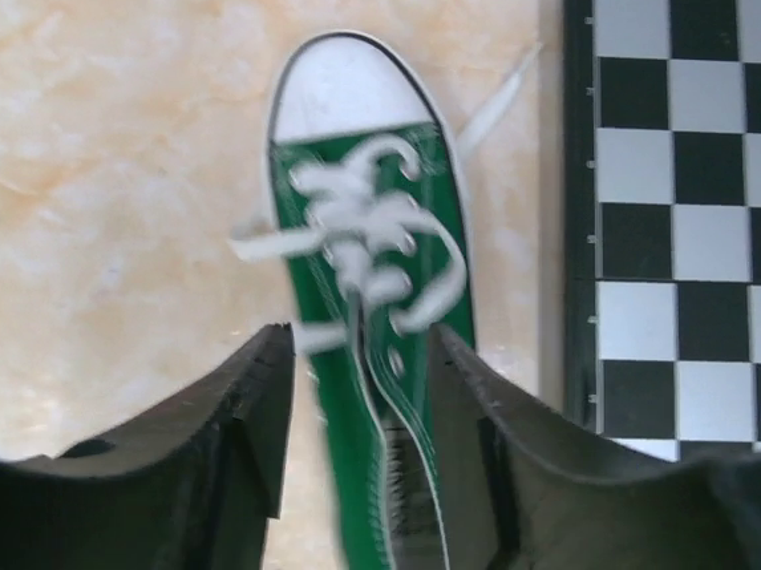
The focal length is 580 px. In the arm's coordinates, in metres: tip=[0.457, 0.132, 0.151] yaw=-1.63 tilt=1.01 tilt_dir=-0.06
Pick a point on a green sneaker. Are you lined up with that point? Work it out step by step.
Green sneaker: pixel (364, 214)
Going straight down, the gripper lands at: (359, 336)
Error right in the image ≈ 0.002 m
Error up in the image ≈ 0.052 m
Image right, in the arm's axes = (cos(yaw), sin(yaw)) = (cos(-1.63), sin(-1.63)) = (-0.059, -0.998)
Image up, in the arm's axes = (-sin(yaw), cos(yaw)) = (0.998, -0.059)
Move = error right · image right + error up · image up = 0.002 · (-0.059, -0.998) + 0.052 · (0.998, -0.059) = (0.052, -0.005) m
Goal = tip + move = (0.457, 0.132) + (0.052, -0.005) = (0.509, 0.127) m
Length of the move = √(0.052² + (-0.005)²) = 0.052 m
Lined up (within 0.02 m)? 0.052 ≥ 0.02, so no
